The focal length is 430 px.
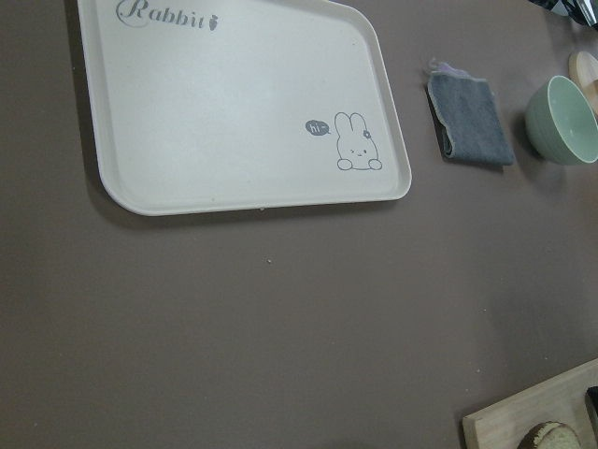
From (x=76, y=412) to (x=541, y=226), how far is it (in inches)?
23.17

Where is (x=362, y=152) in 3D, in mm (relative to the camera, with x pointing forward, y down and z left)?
(446, -76, -64)

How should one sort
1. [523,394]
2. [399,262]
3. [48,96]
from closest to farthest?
[48,96]
[399,262]
[523,394]

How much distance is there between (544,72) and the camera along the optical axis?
0.722 metres

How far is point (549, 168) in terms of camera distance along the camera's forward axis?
65.2 centimetres

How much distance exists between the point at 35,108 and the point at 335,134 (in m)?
0.256

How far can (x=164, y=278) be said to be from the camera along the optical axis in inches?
12.23

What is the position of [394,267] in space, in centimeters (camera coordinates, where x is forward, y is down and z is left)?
(43.3, 4.1, -9.5)

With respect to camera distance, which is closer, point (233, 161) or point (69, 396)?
point (69, 396)

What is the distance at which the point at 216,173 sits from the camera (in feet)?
1.152

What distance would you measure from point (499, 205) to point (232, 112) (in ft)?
1.218

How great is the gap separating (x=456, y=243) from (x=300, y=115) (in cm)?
23.1

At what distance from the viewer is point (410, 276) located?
17.40 inches

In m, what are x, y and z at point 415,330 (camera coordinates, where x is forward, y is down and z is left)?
(0.427, 0.102, -0.114)

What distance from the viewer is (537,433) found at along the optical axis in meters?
0.446

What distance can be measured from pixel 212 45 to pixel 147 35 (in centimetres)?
5.6

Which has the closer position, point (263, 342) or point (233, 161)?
point (263, 342)

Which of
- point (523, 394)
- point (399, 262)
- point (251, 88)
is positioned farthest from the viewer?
point (523, 394)

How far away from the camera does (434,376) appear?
1.400 feet

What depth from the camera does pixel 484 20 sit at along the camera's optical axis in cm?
65.6

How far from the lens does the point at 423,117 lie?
51.9 centimetres

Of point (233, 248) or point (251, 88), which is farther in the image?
point (251, 88)

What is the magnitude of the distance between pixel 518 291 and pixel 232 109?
0.406 metres
